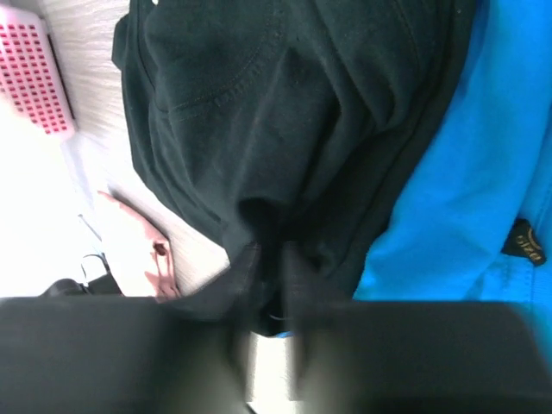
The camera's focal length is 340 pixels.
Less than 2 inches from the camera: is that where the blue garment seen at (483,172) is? no
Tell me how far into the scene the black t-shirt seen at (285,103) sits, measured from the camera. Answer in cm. around 12.9 centimeters
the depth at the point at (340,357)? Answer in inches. around 1.4 inches
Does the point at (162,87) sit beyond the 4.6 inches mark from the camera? yes
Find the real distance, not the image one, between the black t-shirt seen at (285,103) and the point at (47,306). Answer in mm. around 110 millimeters
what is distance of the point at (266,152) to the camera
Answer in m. around 0.135 meters
